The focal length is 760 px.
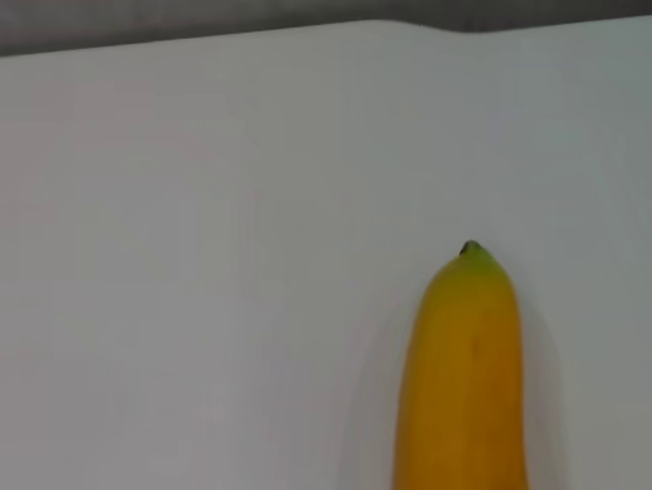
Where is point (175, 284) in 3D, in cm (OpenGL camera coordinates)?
(-5.6, -1.5, -28.6)

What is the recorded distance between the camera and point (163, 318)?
27.5 centimetres

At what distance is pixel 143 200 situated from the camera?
31.6cm

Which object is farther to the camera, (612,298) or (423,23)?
(423,23)

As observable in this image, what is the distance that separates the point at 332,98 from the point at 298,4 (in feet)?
0.208

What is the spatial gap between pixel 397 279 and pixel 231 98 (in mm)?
131

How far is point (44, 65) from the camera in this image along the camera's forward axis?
14.83 inches

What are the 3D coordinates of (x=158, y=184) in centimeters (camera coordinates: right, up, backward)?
(-7.0, 2.5, -32.2)

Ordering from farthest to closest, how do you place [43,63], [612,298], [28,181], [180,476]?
[43,63], [28,181], [612,298], [180,476]

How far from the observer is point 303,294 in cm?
27.9

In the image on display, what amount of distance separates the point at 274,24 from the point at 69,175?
0.132 metres

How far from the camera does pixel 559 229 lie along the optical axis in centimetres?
29.4

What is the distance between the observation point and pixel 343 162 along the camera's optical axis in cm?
32.5

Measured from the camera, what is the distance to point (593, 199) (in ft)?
0.995

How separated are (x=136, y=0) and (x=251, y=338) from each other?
0.199 metres

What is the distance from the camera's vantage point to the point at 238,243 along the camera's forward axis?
0.298m

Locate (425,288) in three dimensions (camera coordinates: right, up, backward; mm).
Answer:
(36, -16, -278)

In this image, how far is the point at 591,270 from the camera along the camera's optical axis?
279 mm

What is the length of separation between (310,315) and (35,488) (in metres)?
0.104

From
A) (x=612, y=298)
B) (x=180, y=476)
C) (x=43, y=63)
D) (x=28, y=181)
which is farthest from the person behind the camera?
(x=43, y=63)

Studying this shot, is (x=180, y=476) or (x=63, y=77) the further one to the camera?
(x=63, y=77)

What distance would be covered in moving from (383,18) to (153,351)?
0.218 metres
